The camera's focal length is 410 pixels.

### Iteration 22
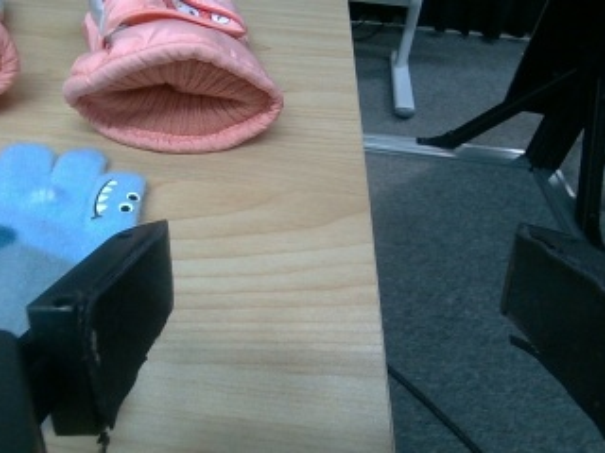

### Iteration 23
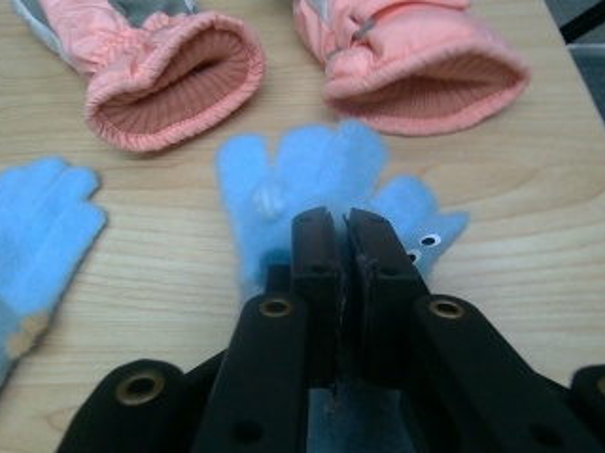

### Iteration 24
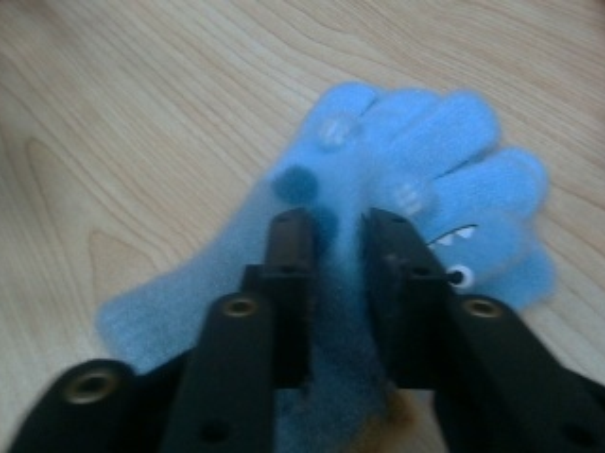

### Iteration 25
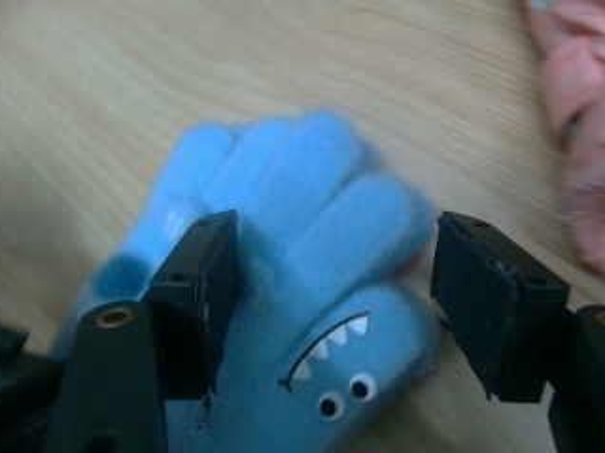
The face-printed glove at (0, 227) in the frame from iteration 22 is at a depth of 5.6 in.
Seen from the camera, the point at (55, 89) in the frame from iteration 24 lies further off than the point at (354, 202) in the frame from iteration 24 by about 3.1 in.
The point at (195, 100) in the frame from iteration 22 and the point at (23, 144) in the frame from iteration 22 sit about 3.2 in from each other.
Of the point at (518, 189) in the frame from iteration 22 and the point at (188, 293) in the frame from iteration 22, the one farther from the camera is the point at (518, 189) in the frame from iteration 22.
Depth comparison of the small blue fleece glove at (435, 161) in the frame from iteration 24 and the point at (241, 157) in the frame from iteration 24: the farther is the point at (241, 157) in the frame from iteration 24.
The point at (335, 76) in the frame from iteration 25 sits 5.8 in from the camera.
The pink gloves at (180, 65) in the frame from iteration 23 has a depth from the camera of 8.1 in.
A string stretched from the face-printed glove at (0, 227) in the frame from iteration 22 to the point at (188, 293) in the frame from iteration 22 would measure 2.8 in.
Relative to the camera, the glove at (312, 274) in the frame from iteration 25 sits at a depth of 3.7 in.
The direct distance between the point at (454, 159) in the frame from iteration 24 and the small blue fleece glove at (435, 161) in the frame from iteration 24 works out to 0.2 in.
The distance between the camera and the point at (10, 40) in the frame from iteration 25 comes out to 7.4 in.
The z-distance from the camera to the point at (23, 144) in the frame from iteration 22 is 7.3 in.
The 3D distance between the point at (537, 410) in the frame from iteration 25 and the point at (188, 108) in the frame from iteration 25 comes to 5.5 in.
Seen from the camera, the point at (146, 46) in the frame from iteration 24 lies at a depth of 7.3 in.
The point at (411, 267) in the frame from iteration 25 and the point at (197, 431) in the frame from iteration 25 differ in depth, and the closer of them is the point at (197, 431) in the frame from iteration 25.
